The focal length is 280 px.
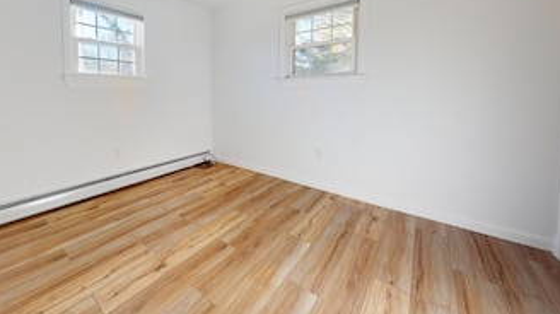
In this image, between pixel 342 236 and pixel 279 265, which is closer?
pixel 279 265

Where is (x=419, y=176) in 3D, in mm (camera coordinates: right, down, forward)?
(994, 76, 2701)

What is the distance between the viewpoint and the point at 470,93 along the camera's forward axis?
237cm

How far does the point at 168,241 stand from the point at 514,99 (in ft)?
8.22

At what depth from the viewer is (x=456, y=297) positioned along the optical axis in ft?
6.08

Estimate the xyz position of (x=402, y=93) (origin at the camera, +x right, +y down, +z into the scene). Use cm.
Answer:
(90, -60, 258)

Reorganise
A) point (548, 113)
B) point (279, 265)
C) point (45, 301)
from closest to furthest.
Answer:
1. point (45, 301)
2. point (279, 265)
3. point (548, 113)

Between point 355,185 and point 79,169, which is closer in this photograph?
point 79,169

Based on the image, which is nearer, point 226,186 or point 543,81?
point 543,81

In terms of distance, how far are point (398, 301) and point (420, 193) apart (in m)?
1.18

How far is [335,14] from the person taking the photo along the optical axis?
8.87ft

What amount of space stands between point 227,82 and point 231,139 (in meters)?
0.72

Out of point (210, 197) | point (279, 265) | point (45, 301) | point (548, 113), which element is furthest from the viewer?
point (210, 197)

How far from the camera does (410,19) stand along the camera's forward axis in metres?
2.39

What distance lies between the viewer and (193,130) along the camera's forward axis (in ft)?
11.2

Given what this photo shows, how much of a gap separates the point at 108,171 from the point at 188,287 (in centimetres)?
164

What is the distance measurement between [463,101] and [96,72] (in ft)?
10.0

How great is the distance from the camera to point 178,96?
3099 millimetres

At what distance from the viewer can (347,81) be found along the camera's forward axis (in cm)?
275

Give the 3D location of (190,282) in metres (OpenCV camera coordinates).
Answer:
(-0.55, 0.65, 1.60)

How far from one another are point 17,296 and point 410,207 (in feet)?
9.05

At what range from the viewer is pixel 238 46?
126 inches

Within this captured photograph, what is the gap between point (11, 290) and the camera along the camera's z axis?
1299mm
